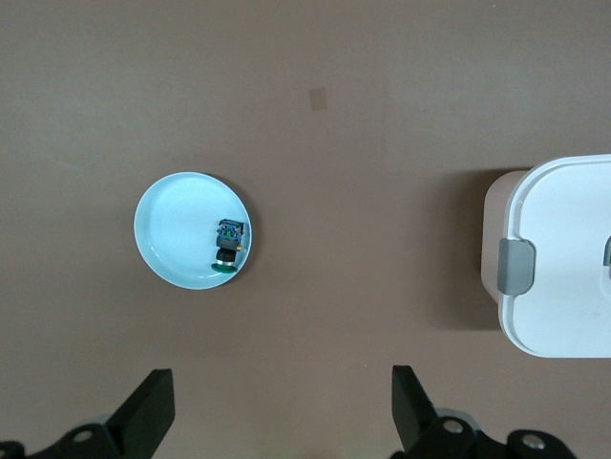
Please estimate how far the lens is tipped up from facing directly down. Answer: 12 deg
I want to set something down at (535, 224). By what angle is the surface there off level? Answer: 1 deg
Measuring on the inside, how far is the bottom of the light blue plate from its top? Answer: 15 mm
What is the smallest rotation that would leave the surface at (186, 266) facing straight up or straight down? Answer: 3 deg
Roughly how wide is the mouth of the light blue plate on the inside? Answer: 172 mm
